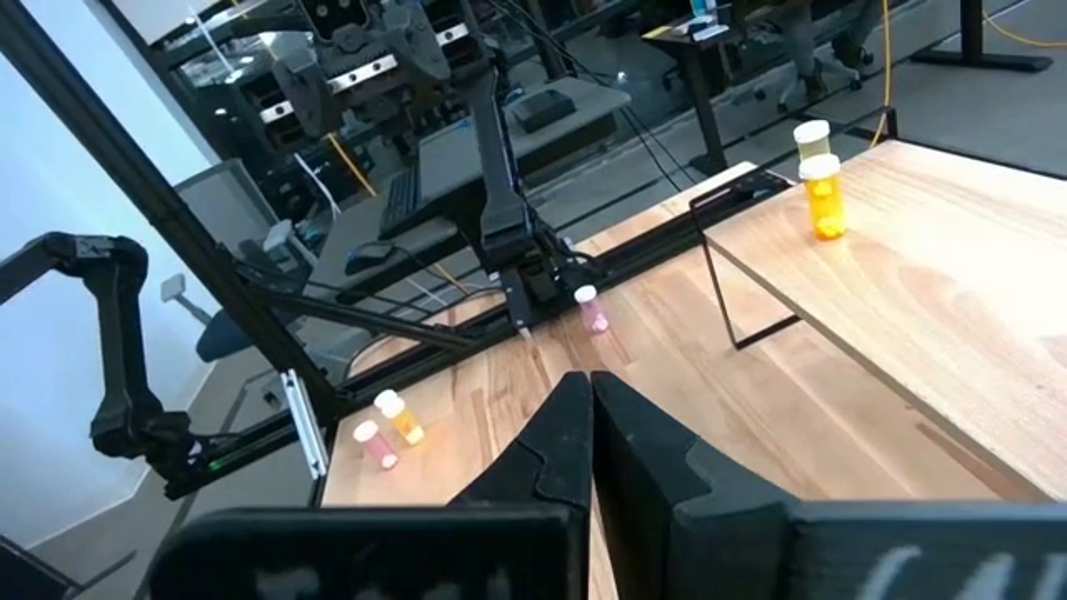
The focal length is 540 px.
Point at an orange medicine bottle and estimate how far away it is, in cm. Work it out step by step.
Pixel: (390, 405)
Edge pixels: (380, 393), (421, 439)
Apparent size = sqrt((421 - 380)^2 + (439 - 393)^2) = 62 px
Actual size ≈ 7.7 cm
Depth = focal length * actual size / apparent size = 540 * 7.7 / 62 = 67.1 cm
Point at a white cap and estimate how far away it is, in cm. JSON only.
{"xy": [821, 167], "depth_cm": 40.7}
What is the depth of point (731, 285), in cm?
67.4
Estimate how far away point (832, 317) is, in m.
0.35
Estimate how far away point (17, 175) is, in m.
2.41
